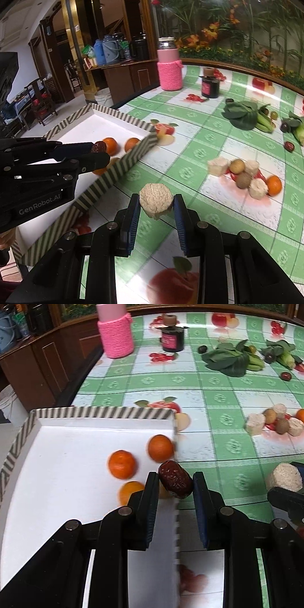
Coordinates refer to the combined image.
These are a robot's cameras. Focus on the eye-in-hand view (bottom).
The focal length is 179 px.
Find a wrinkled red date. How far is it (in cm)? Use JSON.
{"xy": [175, 479], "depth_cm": 11.4}
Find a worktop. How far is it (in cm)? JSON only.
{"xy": [213, 392], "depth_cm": 30.1}
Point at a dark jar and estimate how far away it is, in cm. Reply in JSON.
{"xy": [173, 340], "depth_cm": 38.3}
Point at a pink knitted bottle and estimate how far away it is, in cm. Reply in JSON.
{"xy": [115, 328], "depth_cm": 33.3}
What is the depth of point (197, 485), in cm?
10.4
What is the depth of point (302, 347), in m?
0.474
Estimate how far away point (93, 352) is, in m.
0.431
